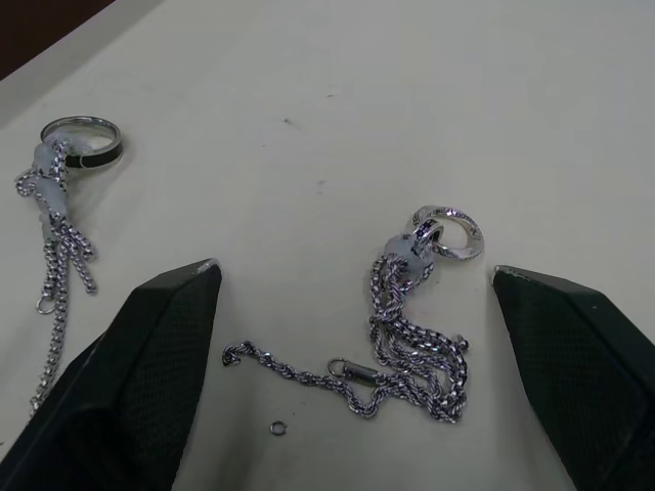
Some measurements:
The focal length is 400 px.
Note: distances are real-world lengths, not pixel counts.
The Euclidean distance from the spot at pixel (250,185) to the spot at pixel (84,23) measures 13.5 centimeters.
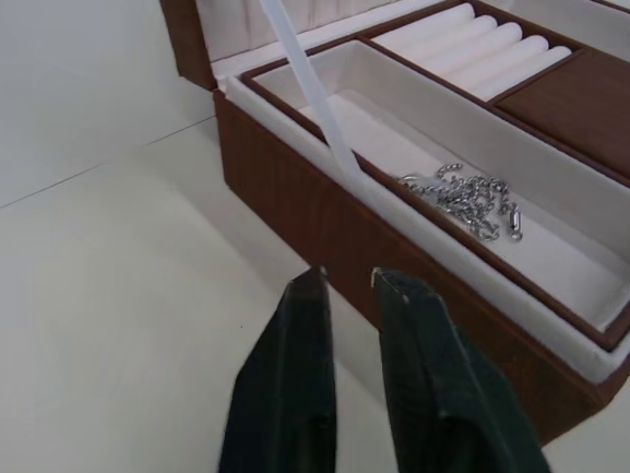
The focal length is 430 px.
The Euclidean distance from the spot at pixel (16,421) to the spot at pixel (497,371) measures 15.1 centimeters.
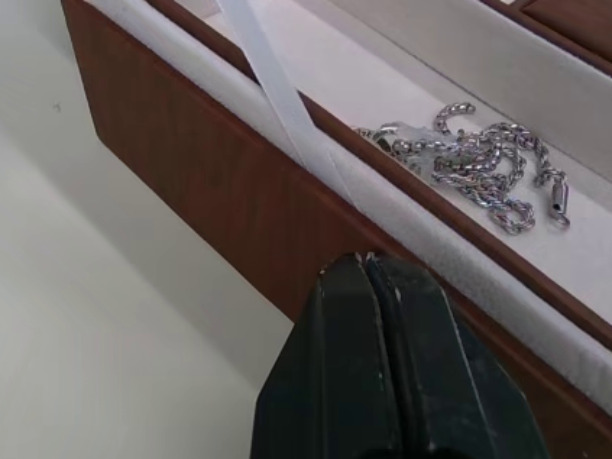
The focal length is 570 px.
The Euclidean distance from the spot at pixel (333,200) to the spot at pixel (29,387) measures 8.4 centimeters.
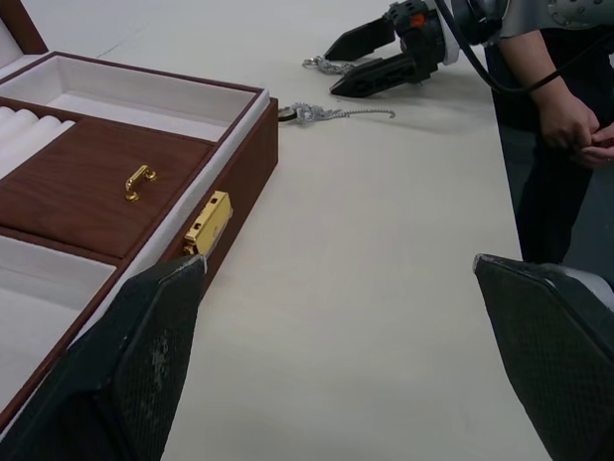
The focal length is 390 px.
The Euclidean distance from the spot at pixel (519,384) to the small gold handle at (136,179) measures 16.0 centimeters.
